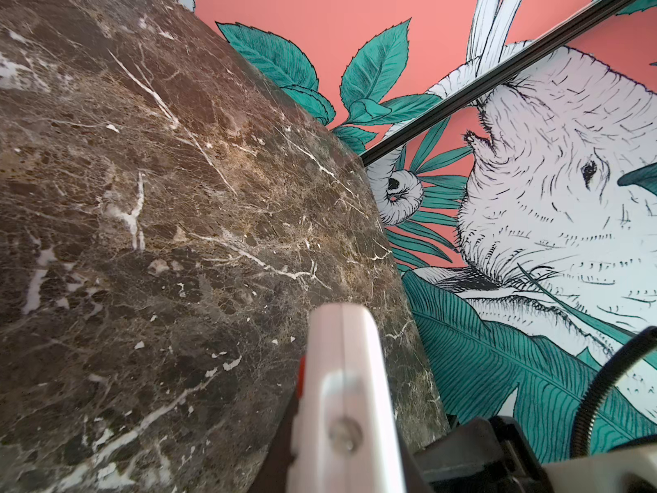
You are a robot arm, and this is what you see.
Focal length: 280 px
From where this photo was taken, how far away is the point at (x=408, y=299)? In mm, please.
794 mm
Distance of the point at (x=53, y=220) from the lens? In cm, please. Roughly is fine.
19 cm
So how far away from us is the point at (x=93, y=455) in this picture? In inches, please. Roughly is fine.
7 in
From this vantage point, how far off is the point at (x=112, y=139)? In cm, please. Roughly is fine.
24 cm
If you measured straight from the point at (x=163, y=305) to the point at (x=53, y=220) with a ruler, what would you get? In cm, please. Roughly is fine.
9 cm
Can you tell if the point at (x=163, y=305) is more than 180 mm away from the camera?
yes
